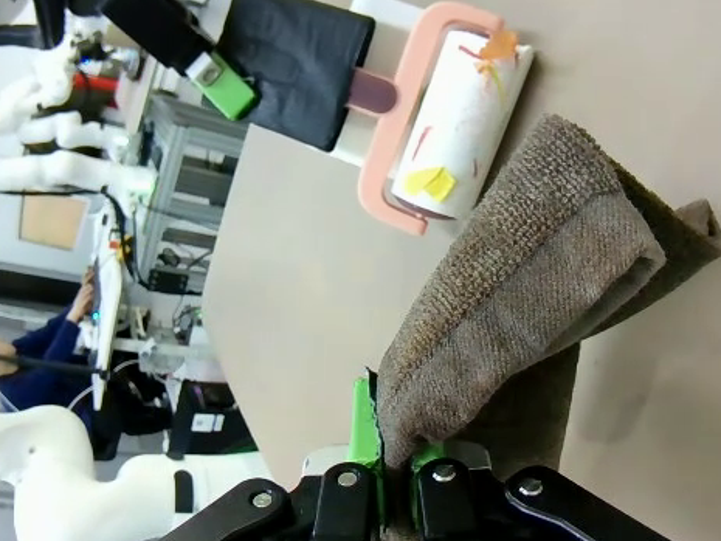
**What's farther from the viewpoint: the surface at (405,312) or the surface at (98,375)?
1. the surface at (98,375) 2. the surface at (405,312)**
1

**I'm wondering how far the surface at (222,405) is from the surface at (284,157).
1. 9.2 ft 2. 5.5 ft**
2

**Estimate the distance that separates the surface at (98,375) and the surface at (126,391).
1. 0.9 ft 2. 0.4 ft**
1

**Given the surface at (126,391) and the surface at (39,281), return the one farther from the camera.
1. the surface at (39,281) 2. the surface at (126,391)**
1

